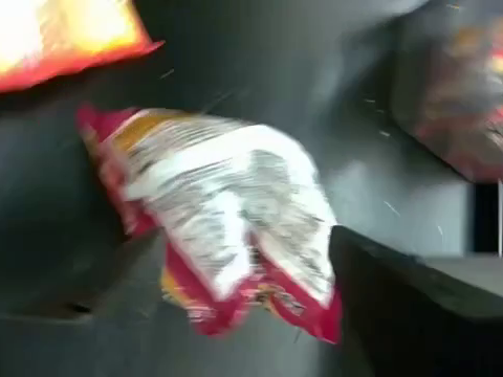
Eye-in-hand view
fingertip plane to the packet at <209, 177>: 2.7 centimetres
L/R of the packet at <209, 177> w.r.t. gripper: left
